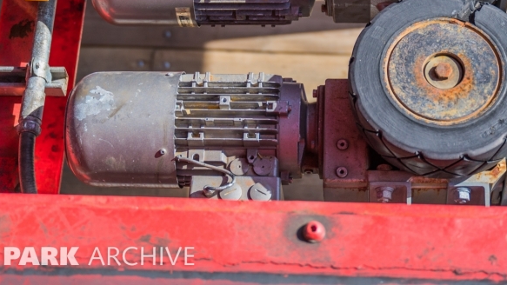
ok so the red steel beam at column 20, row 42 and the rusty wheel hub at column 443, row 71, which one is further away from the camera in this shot My answer is the red steel beam.
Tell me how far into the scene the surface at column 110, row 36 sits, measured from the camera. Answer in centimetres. 323 cm, roughly.
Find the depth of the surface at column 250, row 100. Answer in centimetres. About 230 cm from the camera.
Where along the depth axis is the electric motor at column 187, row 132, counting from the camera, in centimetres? Somewhere near 227 cm.
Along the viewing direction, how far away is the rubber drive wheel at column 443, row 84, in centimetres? Depth: 216 cm.
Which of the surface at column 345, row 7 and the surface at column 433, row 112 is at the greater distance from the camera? I'd go with the surface at column 345, row 7.
